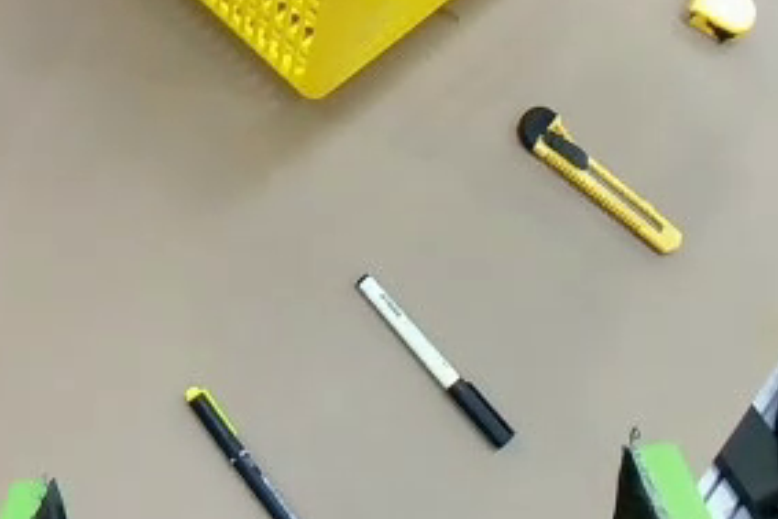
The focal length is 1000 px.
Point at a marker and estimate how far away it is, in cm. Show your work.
Pixel: (457, 388)
Endpoints: (361, 278), (507, 442)
Size in pixels = √((507 - 361)² + (442 - 278)²) = 220 px
Physical size ≈ 13.7 cm
Depth = focal length · physical size / size in pixels = 1000 · 13.7 / 220 = 62.3 cm
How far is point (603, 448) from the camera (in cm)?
60.0
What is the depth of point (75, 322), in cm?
57.8
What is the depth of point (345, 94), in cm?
68.3
